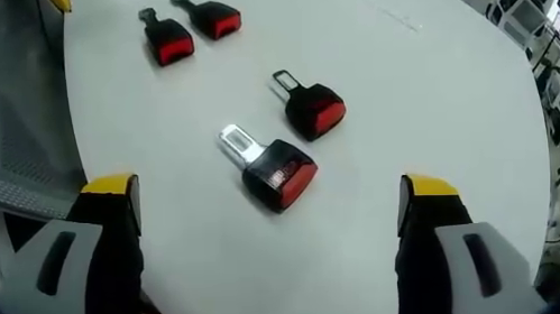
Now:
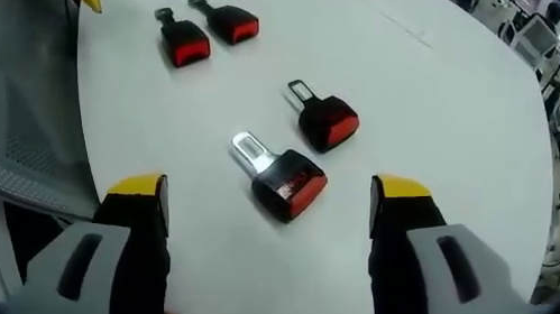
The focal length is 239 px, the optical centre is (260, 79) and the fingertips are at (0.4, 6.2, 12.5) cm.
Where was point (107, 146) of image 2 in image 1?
[98, 150]
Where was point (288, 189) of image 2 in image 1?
[278, 178]
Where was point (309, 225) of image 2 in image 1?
[302, 214]
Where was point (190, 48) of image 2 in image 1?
[173, 46]
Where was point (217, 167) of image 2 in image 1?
[205, 161]
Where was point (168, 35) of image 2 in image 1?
[152, 34]
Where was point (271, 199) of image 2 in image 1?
[261, 189]
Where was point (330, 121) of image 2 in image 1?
[317, 109]
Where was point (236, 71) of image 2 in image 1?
[220, 65]
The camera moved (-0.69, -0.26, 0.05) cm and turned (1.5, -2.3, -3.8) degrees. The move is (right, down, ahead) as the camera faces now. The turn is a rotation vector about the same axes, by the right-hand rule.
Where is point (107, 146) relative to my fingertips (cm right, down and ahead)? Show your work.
In image 1: (98, 150)
Lens distortion: too large to triangulate
Depth by eye ≈ 20.3 cm
Right of the camera ≈ -15.8 cm
Down from the camera ≈ 6.9 cm
From the fingertips = (right, down, depth) - fingertips = (-15.8, 6.9, 20.3) - (0.4, 6.2, 12.5) = (-16.2, 0.7, 7.8) cm
Would closing now pinch that exact spot? no
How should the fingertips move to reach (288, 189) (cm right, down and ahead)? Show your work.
In image 1: (278, 178)
Lens distortion: small
Without the rotation = (278, 178) rotated by (-1.5, 2.3, 3.8) degrees = (281, 187)
Parallax in x = 281 - 288 = -7 px, too small to triangulate
Depth by eye ≈ 17.7 cm
Right of the camera ≈ 2.3 cm
Down from the camera ≈ 8.8 cm
From the fingertips = (right, down, depth) - fingertips = (2.3, 8.8, 17.7) - (0.4, 6.2, 12.5) = (1.9, 2.6, 5.2) cm
Would closing now pinch that exact spot? no
